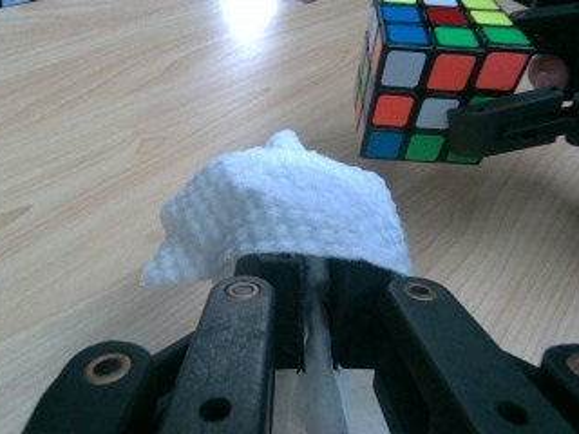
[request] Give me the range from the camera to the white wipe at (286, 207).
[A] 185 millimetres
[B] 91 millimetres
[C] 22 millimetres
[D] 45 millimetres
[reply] B
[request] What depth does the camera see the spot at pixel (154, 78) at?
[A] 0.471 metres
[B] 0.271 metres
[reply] B
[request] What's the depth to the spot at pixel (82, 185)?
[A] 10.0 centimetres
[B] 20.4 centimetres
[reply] B
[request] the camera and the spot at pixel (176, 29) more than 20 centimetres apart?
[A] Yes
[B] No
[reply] A
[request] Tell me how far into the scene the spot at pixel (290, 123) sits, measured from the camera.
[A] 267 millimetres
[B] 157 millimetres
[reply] A
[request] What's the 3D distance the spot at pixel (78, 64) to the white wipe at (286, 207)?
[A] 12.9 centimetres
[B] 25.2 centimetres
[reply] B
